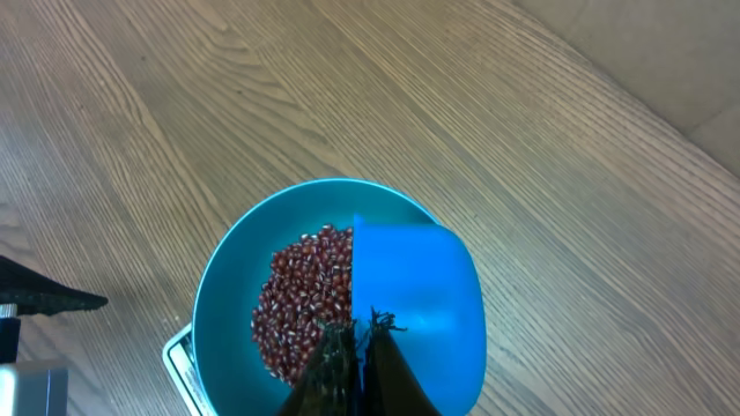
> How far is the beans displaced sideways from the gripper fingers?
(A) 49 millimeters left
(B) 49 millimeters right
(A) 49 millimeters left
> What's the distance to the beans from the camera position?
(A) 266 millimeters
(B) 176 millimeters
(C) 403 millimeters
(A) 266 millimeters
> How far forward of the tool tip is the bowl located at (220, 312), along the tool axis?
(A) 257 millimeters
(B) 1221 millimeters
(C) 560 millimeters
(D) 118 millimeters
(D) 118 millimeters
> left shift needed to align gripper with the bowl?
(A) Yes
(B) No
(A) Yes
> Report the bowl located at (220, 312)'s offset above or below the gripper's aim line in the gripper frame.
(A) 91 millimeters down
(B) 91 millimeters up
(A) 91 millimeters down
